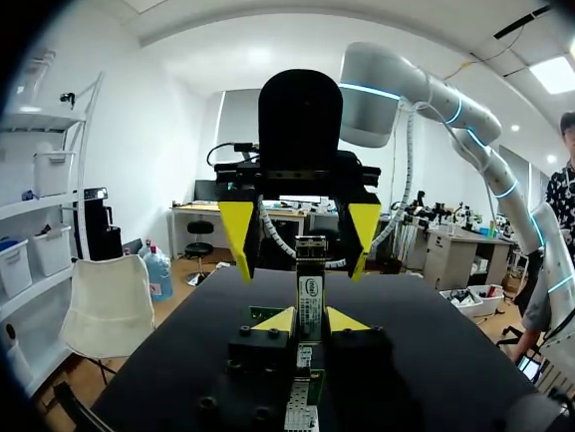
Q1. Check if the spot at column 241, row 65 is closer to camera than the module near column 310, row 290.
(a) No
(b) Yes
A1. (a) No

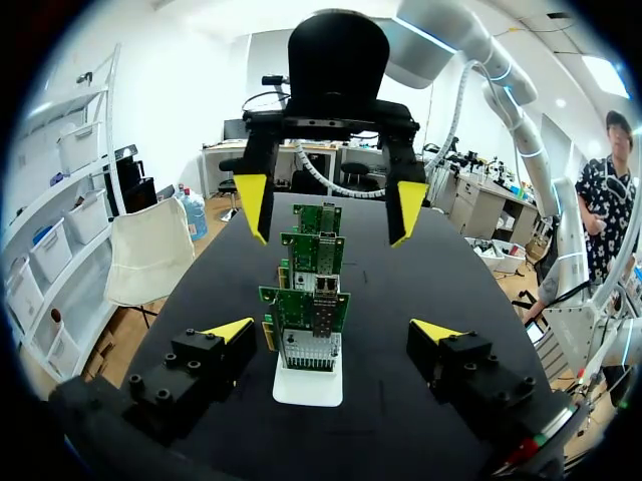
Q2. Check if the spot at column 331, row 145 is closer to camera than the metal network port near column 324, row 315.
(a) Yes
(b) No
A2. (b) No

